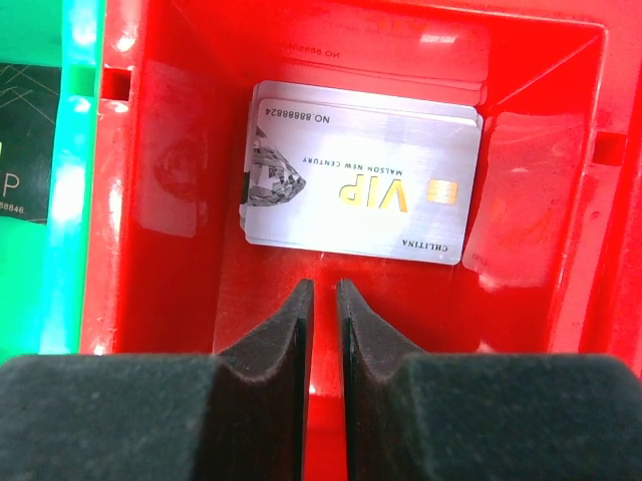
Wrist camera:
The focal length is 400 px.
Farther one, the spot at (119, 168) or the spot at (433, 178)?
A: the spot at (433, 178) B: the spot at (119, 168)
A
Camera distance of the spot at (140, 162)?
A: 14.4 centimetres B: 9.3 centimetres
B
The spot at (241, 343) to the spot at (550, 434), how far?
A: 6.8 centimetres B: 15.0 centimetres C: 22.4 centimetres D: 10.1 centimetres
A
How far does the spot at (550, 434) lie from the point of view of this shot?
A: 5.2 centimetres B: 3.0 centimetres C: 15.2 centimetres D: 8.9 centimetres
B
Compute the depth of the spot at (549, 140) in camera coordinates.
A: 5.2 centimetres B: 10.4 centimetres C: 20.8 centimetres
B
